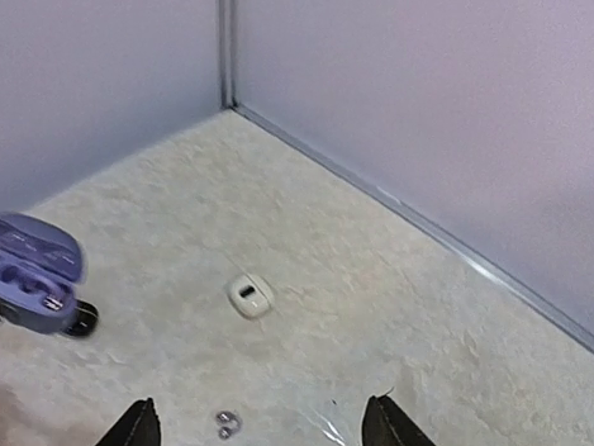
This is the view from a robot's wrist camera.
<question>Horizontal alignment with the lid requires moving which way, left or right?</question>
<answer>Pretty sure it's left.</answer>
<question>What side-to-side motion aligns the claw with the purple charging case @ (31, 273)?</question>
<answer>It's 11.7 centimeters to the left.</answer>
<question>how much further does the gripper need to advance to be level with the purple charging case</question>
<answer>About 10.4 centimeters along the axis.</answer>
